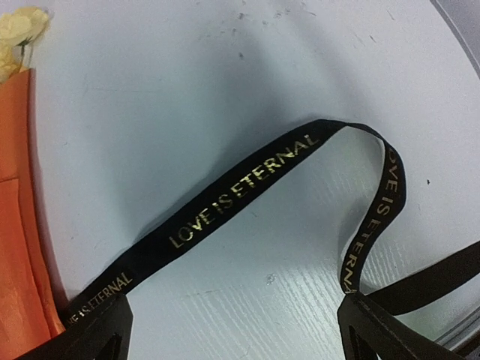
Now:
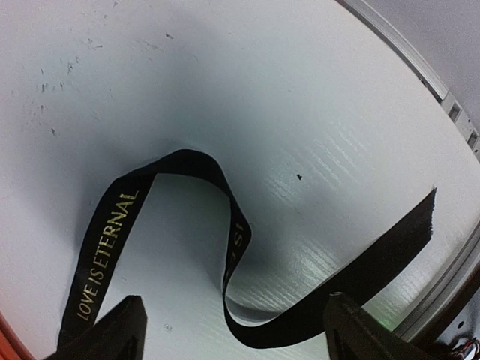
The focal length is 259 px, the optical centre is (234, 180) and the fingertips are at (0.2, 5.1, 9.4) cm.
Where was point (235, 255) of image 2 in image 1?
[378, 222]
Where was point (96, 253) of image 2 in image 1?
[242, 179]
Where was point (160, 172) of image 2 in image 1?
[349, 126]
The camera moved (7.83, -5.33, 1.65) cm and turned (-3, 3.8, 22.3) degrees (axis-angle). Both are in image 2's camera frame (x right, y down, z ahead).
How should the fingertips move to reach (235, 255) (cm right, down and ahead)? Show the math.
Match in image 1: (378, 222)
Lens distortion: too large to triangulate
Estimated depth ~ 13.2 cm
Right of the camera = (x - centre x) * depth / focal length = (235 - 234) * 13.2 / 259 = 0.1 cm
Down from the camera = (y - centre y) * depth / focal length = (255 - 180) * 13.2 / 259 = 3.8 cm
From the fingertips = (right, down, depth) - fingertips = (0.1, 3.8, 13.2) - (0.2, 5.1, 9.4) = (-0.1, -1.3, 3.8) cm
Would the fingertips close on that exact spot? no
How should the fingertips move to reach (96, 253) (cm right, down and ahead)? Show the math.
Match in image 1: (242, 179)
Lens distortion: too large to triangulate
Estimated depth ~ 14.2 cm
Right of the camera ~ -8.6 cm
Down from the camera ~ 4.6 cm
From the fingertips = (right, down, depth) - fingertips = (-8.6, 4.6, 14.2) - (0.2, 5.1, 9.4) = (-8.8, -0.5, 4.8) cm
Would the fingertips close on that exact spot? no
